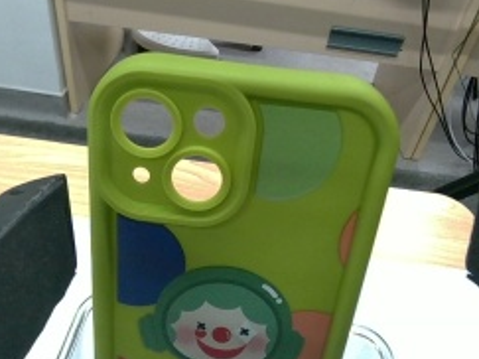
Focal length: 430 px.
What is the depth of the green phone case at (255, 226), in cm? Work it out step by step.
True size ~ 7.5 cm
Endpoints: (91, 226), (377, 226)
Size in the image = 377 - 91 = 286 px
Distance = focal length * true size / size in the image = 430 * 7.5 / 286 = 11.3 cm
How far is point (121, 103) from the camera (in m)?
0.100
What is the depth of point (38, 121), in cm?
144.1
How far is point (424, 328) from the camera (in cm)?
22.9
